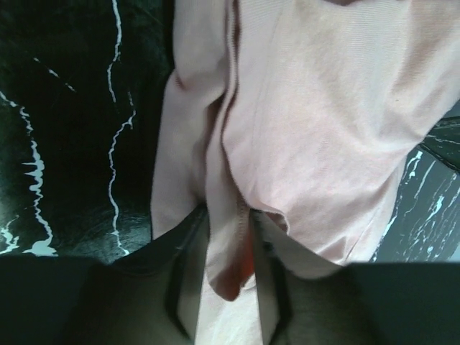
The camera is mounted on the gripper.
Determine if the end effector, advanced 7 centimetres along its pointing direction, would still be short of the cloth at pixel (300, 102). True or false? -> false
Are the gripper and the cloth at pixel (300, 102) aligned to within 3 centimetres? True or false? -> false
